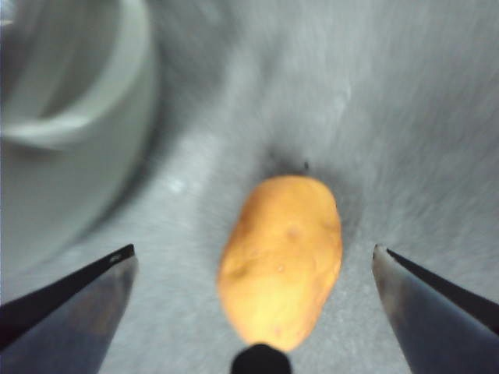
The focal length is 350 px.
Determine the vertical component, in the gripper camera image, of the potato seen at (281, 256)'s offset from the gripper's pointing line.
0.024 m down
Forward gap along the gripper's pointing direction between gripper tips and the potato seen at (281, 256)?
0.035 m
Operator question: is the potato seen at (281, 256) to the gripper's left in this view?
nope
